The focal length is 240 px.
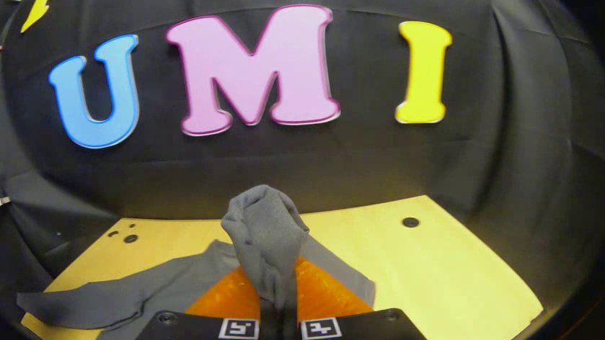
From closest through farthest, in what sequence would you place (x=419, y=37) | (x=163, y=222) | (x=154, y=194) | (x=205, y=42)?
(x=205, y=42) < (x=419, y=37) < (x=154, y=194) < (x=163, y=222)

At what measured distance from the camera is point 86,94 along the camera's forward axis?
0.354 meters

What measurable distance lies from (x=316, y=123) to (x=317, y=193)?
228mm

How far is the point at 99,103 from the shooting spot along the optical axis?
377 millimetres

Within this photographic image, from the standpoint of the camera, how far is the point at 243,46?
0.400 m

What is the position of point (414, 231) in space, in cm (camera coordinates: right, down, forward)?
(29.9, 18.5, 54.4)

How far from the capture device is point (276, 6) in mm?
368

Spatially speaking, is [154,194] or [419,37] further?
[154,194]

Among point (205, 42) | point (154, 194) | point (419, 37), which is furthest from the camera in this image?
point (154, 194)

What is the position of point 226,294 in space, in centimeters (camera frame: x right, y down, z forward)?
(-3.5, 7.1, 9.5)

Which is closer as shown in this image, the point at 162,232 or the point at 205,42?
the point at 205,42

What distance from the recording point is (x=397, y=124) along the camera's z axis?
543 millimetres

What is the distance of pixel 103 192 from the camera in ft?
1.720

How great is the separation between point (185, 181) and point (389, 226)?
22.06 inches

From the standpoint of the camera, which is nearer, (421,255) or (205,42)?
(205,42)

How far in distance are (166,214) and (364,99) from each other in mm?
665

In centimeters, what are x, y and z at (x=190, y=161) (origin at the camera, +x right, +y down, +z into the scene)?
(-27.5, -2.1, 52.0)

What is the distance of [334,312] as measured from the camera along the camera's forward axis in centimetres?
8.2

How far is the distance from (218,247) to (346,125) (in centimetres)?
45.4

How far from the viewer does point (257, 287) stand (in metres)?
0.108

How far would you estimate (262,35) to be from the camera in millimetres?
396

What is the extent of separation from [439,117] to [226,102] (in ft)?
1.812

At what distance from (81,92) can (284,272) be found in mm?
645
